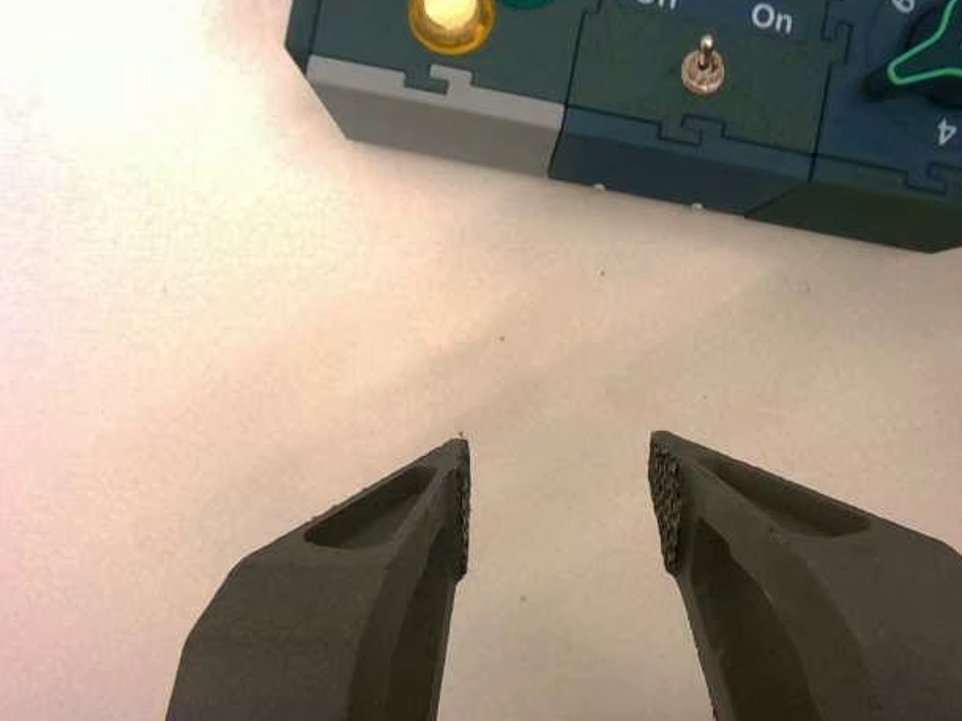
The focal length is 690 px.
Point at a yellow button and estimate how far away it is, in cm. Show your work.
Location: (450, 14)
Edges: (409, 12), (494, 12)
Size in pixels = 494 - 409 = 85 px
Actual size ≈ 3.2 cm
Depth = focal length × actual size / size in pixels = 690 × 3.2 / 85 = 26.0 cm
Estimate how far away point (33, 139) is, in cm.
33.9
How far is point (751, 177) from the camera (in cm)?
28.0
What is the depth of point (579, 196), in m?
0.350
